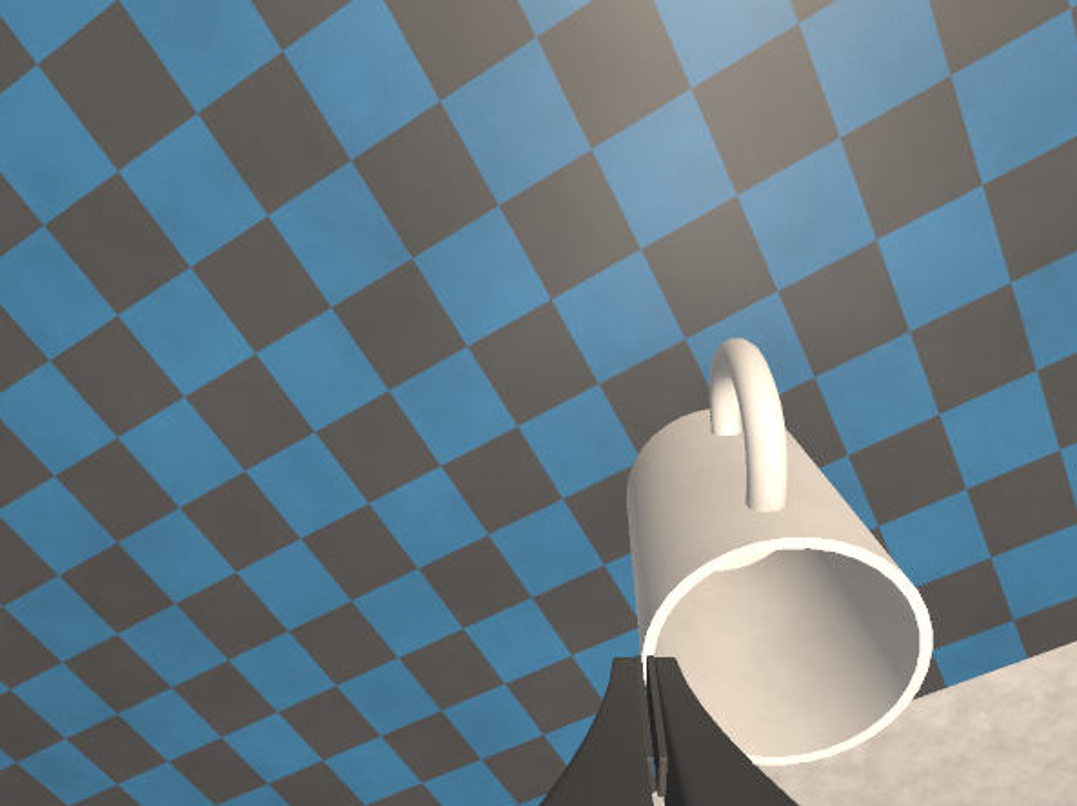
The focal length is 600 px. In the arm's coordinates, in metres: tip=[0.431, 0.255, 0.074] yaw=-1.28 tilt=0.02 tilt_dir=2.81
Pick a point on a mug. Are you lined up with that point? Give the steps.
Mug: pixel (778, 614)
Where the gripper would land: (622, 451)
Offset right in the picture ≈ 0.055 m
Offset up in the picture ≈ -0.048 m
Picture right, in the arm's axes = (cos(yaw), sin(yaw)) = (cos(-1.28), sin(-1.28)) = (0.287, -0.958)
Picture up, in the arm's axes = (-sin(yaw), cos(yaw)) = (0.958, 0.287)
Move = offset right × picture right + offset up × picture up = 0.055 × (0.287, -0.958) + (-0.048) × (0.958, 0.287) = (-0.030, -0.066) m
Goal = tip + move = (0.431, 0.255) + (-0.030, -0.066) = (0.401, 0.189) m
Distance to move = √((-0.030)² + (-0.066)²) = 0.072 m
Lined up (within 0.02 m)? 0.072 ≥ 0.02, so no
